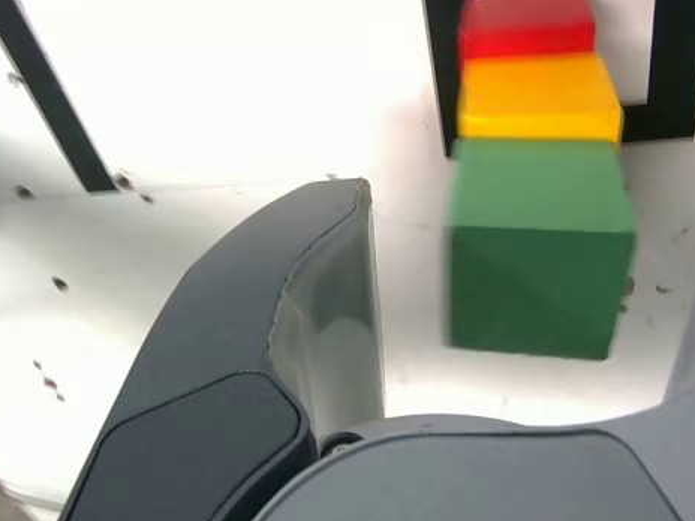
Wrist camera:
The yellow cube at (538, 96): more than 30 cm from the lens or not?
1: No
2: Yes
Answer:
1: No
What's the camera's distance to the red cube at (526, 26)?
1: 10.1 cm
2: 17.3 cm
Answer:
2: 17.3 cm
The point at (327, 48) vs the point at (550, 415): is the first one nearer the camera?
1: Yes
2: No
Answer:
1: Yes
Please estimate how far the red cube at (526, 26) lies from the point at (403, 42).
1: 6.0 cm
2: 3.9 cm
3: 9.3 cm
4: 2.6 cm
Answer:
1: 6.0 cm
What's the distance to the point at (403, 42) from the camera position?
1: 22.2 cm
2: 48.6 cm
Answer:
1: 22.2 cm
What is the direct line distance between the point at (547, 30) and the yellow cube at (538, 96)?
1: 1.6 cm
2: 3.0 cm
Answer:
2: 3.0 cm
Depth difference? the point at (86, 15) vs. the point at (547, 30).
1: 7.3 cm
2: 12.1 cm
3: 19.8 cm
4: 32.6 cm
Answer:
1: 7.3 cm
I want to know how far the point at (147, 145) is from the camera.
1: 28.0 cm
2: 14.4 cm
Answer:
1: 28.0 cm
